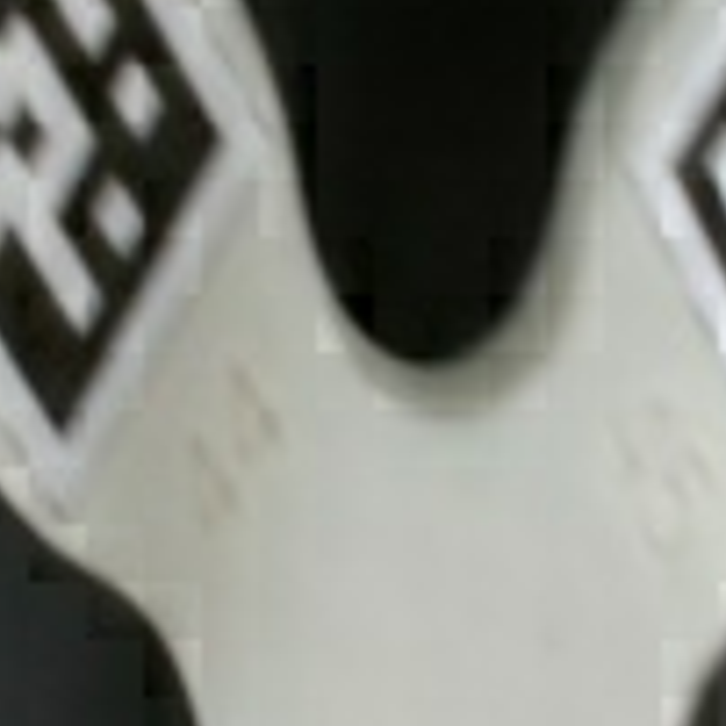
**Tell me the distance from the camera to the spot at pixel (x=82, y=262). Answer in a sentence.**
The spot at pixel (x=82, y=262) appears at a camera distance of 9.3 centimetres.

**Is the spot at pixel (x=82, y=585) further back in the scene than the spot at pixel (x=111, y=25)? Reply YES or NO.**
YES

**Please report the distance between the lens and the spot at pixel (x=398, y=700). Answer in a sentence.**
The camera sees the spot at pixel (x=398, y=700) at a depth of 9.8 centimetres.

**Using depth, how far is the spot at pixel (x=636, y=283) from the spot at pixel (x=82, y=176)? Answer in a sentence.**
The spot at pixel (x=636, y=283) and the spot at pixel (x=82, y=176) are 4.6 centimetres apart.

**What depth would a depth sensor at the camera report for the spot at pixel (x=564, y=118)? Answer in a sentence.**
Along the camera's viewing axis, the spot at pixel (x=564, y=118) is 12.8 centimetres out.

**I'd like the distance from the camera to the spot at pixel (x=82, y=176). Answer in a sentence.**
The estimated depth of the spot at pixel (x=82, y=176) from the camera is 9.3 centimetres.

